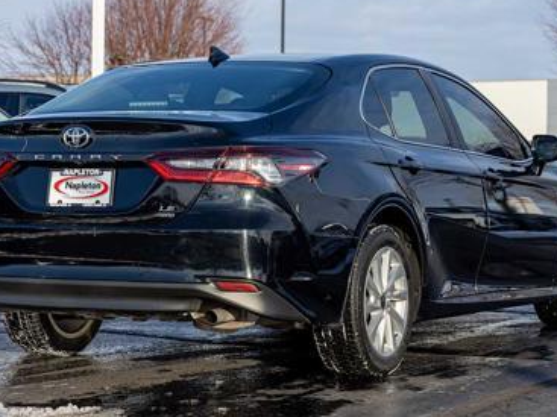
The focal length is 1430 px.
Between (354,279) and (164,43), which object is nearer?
(354,279)

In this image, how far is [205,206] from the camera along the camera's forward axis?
5856mm

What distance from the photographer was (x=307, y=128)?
20.6ft

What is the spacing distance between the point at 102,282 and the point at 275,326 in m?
0.77

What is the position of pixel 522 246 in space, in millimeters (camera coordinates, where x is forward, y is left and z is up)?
(8111, -1384, -215)

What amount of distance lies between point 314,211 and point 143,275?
78cm

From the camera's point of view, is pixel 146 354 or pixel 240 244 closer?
pixel 240 244

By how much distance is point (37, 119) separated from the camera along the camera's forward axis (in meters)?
6.27

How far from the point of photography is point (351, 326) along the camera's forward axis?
251 inches

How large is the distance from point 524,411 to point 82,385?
6.41 ft

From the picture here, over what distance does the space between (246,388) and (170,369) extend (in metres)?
0.71

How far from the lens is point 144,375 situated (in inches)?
265

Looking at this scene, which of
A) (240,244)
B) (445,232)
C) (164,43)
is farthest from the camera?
(164,43)

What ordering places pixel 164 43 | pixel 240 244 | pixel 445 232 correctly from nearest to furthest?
1. pixel 240 244
2. pixel 445 232
3. pixel 164 43

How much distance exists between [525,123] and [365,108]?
6342 cm

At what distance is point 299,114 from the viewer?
20.7ft

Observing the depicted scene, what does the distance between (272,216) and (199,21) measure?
40.0m

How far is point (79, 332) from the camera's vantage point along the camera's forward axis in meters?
7.55

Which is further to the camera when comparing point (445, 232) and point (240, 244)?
point (445, 232)

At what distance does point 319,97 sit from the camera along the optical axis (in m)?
6.53

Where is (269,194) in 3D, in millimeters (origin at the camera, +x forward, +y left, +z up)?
(5891, 38, 56)

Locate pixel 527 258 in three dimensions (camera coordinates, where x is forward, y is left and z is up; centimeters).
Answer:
(817, -142, -29)

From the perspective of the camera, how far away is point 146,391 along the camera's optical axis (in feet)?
20.4
